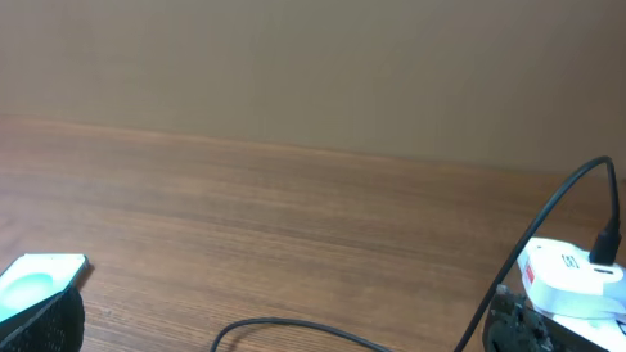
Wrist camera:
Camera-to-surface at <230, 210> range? around 18.9 inches
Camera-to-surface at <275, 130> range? around 25.3 inches
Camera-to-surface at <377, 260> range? around 16.2 inches
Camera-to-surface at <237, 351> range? around 12.1 inches
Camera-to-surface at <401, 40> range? around 21.7 inches
